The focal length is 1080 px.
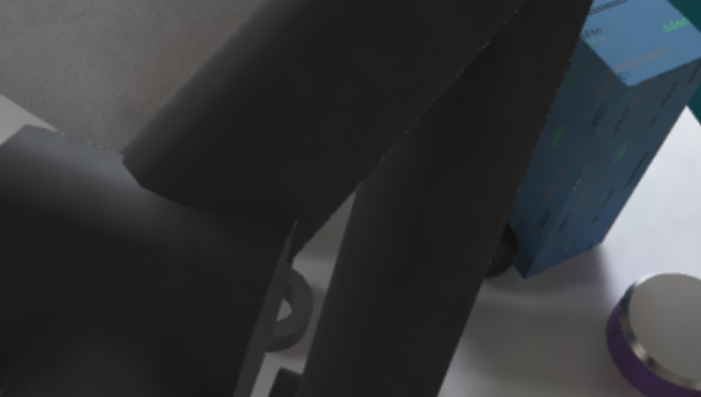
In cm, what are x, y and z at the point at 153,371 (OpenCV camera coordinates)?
(-4.6, 4.0, 25.1)

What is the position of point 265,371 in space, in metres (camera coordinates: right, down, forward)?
(-0.053, 0.107, 0.672)

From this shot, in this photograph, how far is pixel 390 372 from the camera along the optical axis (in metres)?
0.41

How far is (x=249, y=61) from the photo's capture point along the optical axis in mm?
281

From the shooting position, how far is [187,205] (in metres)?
0.27

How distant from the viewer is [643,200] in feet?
2.63

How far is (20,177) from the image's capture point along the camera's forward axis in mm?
266

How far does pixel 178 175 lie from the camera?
0.891 ft

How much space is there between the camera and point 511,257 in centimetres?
71.5

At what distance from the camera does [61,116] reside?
2.424 ft

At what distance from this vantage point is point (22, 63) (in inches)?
28.32

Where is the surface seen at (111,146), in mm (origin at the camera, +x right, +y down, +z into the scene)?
(-164, -35, 730)
